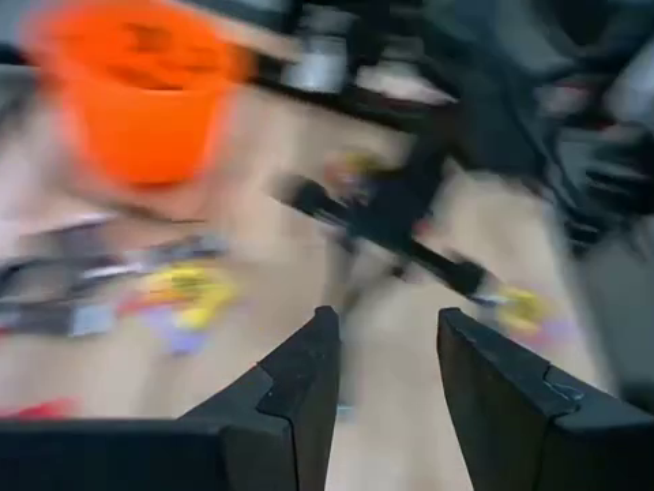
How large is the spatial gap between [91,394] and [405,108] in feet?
1.978

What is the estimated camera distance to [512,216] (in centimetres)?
67.9

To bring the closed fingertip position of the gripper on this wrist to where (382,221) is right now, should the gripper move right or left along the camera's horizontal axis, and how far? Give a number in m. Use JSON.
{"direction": "right", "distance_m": 0.026}

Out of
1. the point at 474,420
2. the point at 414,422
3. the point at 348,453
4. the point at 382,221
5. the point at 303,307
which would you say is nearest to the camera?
the point at 474,420

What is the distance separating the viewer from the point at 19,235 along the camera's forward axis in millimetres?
414

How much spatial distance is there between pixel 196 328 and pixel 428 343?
0.241 metres

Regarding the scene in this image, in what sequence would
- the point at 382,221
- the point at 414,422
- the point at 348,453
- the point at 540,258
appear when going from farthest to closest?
the point at 540,258 > the point at 414,422 > the point at 348,453 > the point at 382,221

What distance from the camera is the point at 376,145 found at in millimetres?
681

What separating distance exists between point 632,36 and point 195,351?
685 mm

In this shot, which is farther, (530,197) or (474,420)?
(530,197)

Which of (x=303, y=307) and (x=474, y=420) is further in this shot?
(x=303, y=307)

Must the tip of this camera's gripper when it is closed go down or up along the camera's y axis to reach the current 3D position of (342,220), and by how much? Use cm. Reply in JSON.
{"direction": "up", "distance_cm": 4.0}

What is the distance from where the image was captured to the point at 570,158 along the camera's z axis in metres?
0.713

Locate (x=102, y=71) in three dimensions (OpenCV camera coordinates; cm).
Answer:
(-25.1, -19.5, 50.8)

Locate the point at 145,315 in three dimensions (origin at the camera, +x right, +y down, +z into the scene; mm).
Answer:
(-161, 62, 399)

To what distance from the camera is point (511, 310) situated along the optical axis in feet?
1.746

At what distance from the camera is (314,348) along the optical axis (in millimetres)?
81

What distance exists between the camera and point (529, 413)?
0.198 ft

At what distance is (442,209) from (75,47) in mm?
481

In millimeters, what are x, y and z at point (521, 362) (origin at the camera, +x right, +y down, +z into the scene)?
(33, 20, 73)

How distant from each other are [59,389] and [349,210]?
26.1 cm

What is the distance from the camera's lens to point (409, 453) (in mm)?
392

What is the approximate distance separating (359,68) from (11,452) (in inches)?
26.99

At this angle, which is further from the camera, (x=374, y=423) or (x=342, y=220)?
(x=374, y=423)

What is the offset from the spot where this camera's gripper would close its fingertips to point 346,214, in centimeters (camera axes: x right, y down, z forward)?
(0.0, -4.4, 23.3)

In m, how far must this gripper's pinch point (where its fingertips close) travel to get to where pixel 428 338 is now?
0.390

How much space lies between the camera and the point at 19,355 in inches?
13.82
